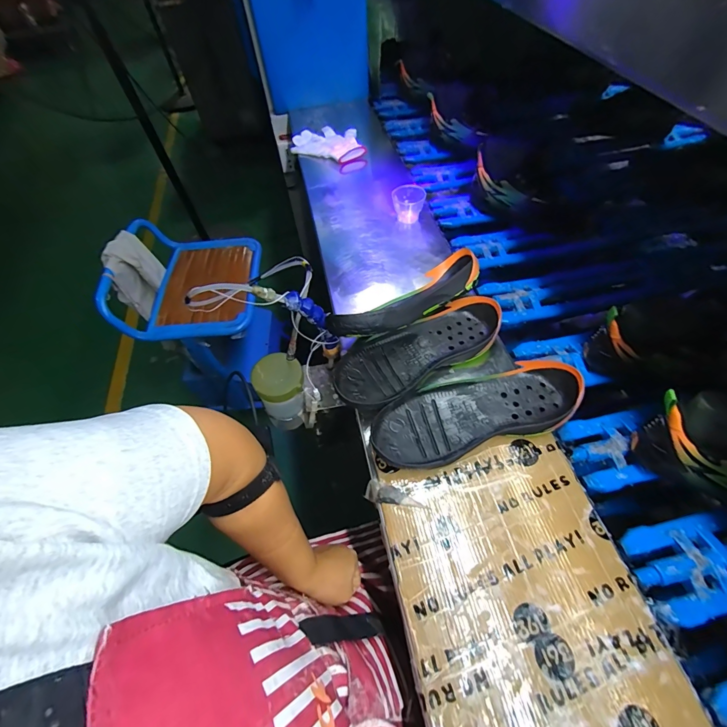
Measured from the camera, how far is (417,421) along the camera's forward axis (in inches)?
17.76

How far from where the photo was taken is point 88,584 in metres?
0.153

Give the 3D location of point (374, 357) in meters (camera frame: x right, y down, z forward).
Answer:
(0.016, -0.008, 0.507)

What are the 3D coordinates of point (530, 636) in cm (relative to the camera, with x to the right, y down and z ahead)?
(16.0, 26.2, 34.1)

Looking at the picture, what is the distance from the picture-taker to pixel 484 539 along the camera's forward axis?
0.388 metres

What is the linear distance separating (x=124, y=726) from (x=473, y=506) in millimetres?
347

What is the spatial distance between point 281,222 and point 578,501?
2.283 m

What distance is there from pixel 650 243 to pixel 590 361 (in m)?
0.387

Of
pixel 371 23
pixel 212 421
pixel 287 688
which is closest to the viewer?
pixel 287 688

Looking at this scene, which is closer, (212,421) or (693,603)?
(212,421)

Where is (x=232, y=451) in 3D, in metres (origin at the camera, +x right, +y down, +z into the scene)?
(-0.120, 0.080, 0.325)

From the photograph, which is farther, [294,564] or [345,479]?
[345,479]

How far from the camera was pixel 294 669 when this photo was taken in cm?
22.5

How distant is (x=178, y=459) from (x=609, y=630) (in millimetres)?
422

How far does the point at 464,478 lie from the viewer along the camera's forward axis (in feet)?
1.396

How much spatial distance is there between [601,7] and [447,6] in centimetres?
40.6

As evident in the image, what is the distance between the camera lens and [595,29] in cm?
75.7

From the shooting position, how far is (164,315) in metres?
0.928

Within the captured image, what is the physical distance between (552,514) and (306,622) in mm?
286

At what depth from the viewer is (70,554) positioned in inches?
5.74

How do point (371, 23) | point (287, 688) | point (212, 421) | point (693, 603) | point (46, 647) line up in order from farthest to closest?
point (371, 23) → point (693, 603) → point (212, 421) → point (287, 688) → point (46, 647)

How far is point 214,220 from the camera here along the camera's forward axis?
2.027 m

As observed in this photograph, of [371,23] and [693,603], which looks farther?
[371,23]
